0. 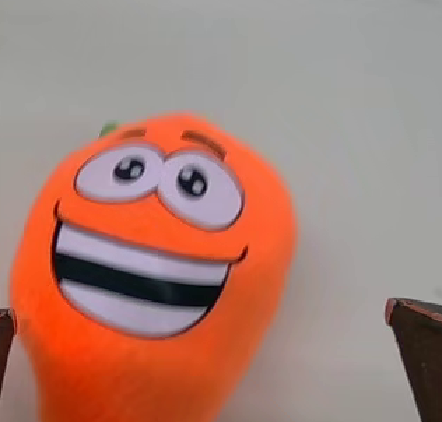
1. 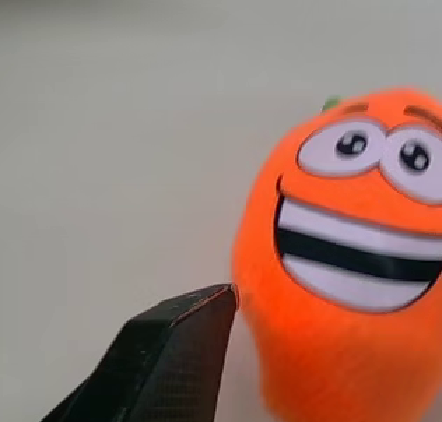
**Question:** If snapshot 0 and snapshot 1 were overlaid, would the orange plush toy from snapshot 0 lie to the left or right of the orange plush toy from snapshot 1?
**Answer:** Left.

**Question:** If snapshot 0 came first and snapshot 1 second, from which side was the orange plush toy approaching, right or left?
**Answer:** Left.

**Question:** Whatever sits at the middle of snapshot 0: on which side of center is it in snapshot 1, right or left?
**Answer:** Right.

